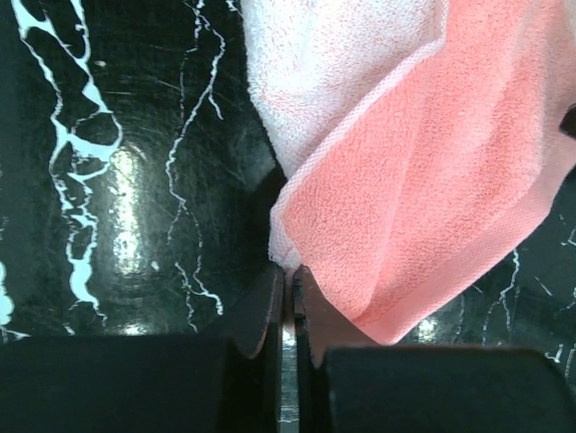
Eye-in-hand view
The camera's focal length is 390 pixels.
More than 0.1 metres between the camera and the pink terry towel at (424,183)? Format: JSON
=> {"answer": true}
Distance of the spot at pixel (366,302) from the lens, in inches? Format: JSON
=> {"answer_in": 6.6}
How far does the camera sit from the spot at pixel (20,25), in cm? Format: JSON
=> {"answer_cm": 14.9}
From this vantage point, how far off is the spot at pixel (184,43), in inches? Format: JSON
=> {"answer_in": 6.2}
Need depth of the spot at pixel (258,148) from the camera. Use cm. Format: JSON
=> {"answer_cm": 16.8}
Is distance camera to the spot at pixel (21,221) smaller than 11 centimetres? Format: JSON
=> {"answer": false}
